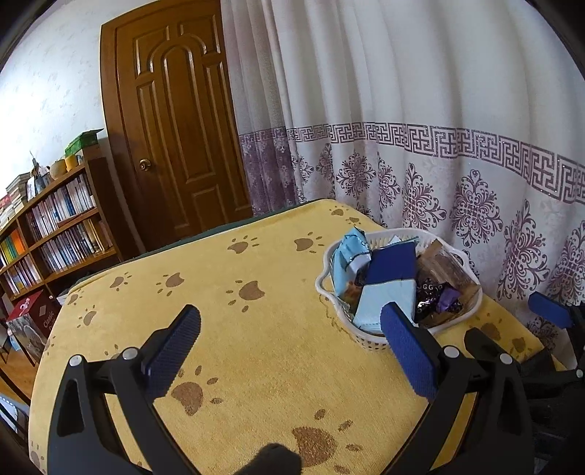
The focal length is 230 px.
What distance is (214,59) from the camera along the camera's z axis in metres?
0.95

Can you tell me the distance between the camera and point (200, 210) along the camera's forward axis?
1330 mm

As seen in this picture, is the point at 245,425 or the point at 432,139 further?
the point at 432,139

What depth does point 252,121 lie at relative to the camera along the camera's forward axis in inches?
35.20

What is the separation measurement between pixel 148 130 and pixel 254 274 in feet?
4.00

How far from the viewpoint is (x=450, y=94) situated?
0.726ft

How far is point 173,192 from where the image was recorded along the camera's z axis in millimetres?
1222

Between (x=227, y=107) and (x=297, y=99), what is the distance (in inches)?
28.43

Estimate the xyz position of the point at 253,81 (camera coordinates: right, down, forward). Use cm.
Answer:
(-16.3, -70.4, 79.8)

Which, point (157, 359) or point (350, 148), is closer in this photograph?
point (157, 359)

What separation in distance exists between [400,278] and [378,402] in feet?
0.41

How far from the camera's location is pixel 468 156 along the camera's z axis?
27.4cm

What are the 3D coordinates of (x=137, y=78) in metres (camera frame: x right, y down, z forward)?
(-0.908, -0.968, 0.828)

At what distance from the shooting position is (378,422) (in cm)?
14.7

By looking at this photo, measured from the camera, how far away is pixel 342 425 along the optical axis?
154 mm

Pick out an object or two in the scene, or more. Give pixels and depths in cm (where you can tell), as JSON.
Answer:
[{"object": "pale wall", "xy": [48, 84]}, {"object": "wooden bookshelf", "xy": [55, 234]}, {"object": "desk", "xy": [256, 365], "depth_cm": 22.7}, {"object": "closed brown panelled door", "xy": [176, 121], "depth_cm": 105.1}, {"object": "round brass knob", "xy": [145, 165], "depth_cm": 108.1}, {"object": "white curtain", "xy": [421, 110], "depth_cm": 26.6}]

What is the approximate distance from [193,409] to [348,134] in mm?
621

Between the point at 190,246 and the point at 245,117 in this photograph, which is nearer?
the point at 190,246
